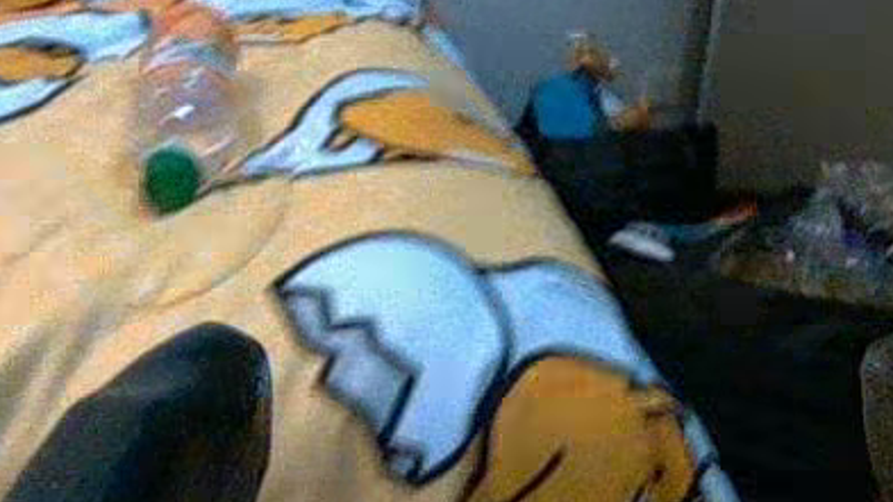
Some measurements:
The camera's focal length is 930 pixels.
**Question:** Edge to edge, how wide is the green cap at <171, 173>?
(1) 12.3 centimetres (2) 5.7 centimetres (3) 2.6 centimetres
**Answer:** (3)

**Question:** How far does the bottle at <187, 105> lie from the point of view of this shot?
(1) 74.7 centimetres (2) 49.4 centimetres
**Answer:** (2)

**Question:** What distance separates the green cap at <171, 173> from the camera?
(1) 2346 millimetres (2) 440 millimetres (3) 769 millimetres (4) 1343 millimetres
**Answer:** (2)

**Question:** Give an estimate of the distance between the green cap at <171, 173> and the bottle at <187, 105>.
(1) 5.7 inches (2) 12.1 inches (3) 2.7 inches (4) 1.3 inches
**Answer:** (3)

